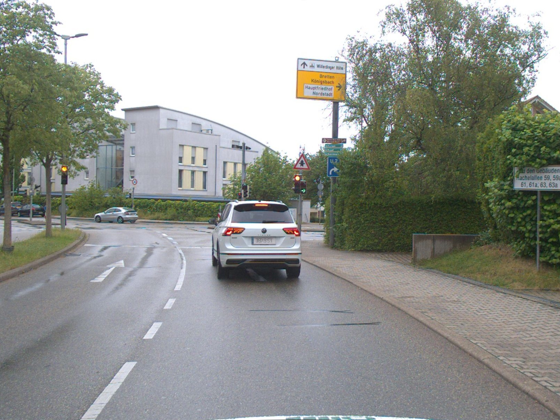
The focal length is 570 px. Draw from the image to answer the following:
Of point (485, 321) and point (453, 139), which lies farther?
point (453, 139)

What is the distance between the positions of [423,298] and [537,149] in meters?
3.70

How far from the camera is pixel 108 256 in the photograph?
1753 centimetres

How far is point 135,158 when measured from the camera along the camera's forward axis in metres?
70.2

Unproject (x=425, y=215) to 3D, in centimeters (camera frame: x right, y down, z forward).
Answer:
(498, 18, 1923)

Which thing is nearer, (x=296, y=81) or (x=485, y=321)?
(x=485, y=321)

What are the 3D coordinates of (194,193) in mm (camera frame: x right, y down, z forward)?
(-10429, -1940, 69025)

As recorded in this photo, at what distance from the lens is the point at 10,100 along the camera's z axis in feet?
43.9

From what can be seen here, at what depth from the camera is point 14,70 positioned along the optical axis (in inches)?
518

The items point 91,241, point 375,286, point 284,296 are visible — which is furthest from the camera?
point 91,241

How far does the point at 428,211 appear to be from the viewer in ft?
62.8

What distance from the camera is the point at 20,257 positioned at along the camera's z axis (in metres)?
14.9

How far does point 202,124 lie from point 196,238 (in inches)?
1832

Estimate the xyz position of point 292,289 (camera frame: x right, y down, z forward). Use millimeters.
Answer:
(232, 1440, 10684)

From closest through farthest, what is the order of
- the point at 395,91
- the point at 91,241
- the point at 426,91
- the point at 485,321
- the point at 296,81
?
the point at 485,321
the point at 426,91
the point at 395,91
the point at 296,81
the point at 91,241

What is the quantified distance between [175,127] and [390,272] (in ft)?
196

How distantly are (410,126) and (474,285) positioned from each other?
889 centimetres

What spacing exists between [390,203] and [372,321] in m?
12.3

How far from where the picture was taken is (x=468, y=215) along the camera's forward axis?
18.8m

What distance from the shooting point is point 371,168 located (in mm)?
19950

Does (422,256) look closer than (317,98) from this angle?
Yes

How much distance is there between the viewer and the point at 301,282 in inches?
467

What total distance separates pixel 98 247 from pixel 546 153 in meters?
15.8
